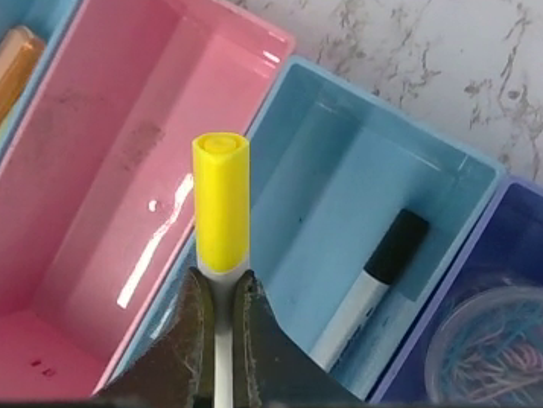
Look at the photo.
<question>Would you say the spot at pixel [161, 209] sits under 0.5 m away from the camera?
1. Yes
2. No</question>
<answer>1.</answer>
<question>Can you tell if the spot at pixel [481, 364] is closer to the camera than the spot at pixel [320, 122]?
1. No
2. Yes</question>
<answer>2.</answer>
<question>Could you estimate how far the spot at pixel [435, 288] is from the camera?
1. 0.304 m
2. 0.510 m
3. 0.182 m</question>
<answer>3.</answer>
